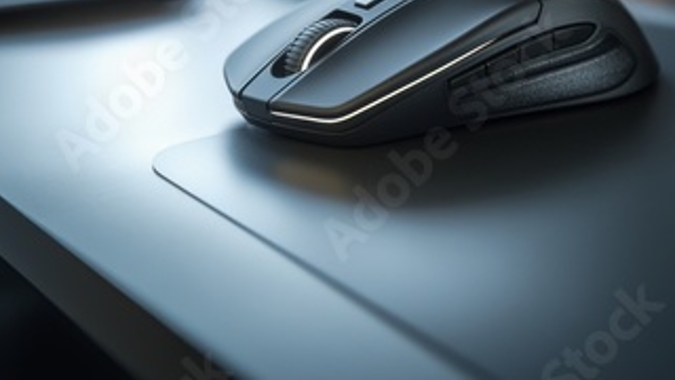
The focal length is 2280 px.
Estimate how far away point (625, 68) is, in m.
0.764
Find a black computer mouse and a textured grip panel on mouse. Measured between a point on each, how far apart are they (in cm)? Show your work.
Black computer mouse: at (437, 51), depth ≈ 71.8 cm
Textured grip panel on mouse: at (557, 79), depth ≈ 74.5 cm
Difference across the image ≈ 4.0 cm
Depth difference = 74.5 - 71.8 = 2.7 cm
Straight-line distance = sqrt(difference across the image^2 + depth difference^2) = sqrt(4.0^2 + 2.7^2) = 4.8 cm
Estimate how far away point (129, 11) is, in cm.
86.7
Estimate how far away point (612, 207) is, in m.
0.685
